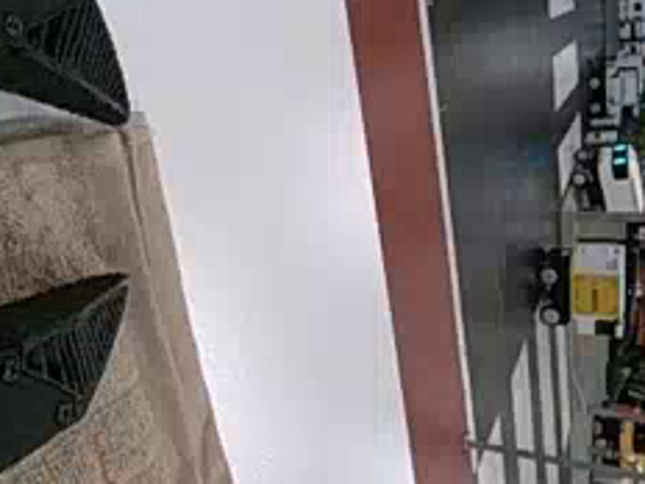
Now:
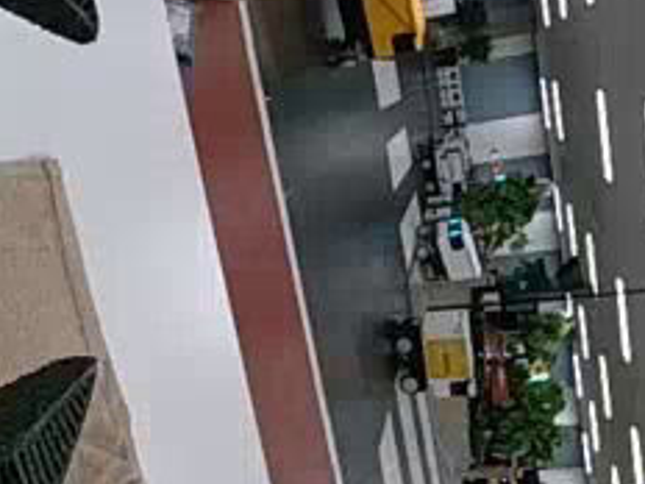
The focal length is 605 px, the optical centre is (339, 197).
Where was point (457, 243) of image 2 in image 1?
[620, 172]
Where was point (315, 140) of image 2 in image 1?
[475, 51]
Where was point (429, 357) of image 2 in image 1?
[575, 291]
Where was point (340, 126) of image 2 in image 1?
[505, 36]
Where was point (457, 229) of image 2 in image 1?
[622, 157]
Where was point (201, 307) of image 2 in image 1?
[355, 284]
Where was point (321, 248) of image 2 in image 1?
[472, 168]
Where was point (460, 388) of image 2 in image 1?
[606, 327]
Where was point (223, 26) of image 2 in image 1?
out of view
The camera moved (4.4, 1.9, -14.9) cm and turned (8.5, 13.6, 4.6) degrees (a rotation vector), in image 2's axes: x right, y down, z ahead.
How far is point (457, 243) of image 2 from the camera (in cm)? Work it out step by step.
Match in image 1: (620, 172)
Lens distortion: small
With the camera's turn undone = (620, 172) rotated by (-8.5, -13.6, -4.6) degrees = (461, 245)
Parallax in x = 461 - 457 = 4 px, too small to triangulate
Depth: about 744.3 cm
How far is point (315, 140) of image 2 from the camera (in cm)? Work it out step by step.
Match in image 1: (475, 51)
Lens distortion: small
With the camera's turn undone = (475, 51) rotated by (-8.5, -13.6, -4.6) degrees = (320, 142)
Parallax in x = 320 - 315 = 5 px, too small to triangulate
Depth: about 402.9 cm
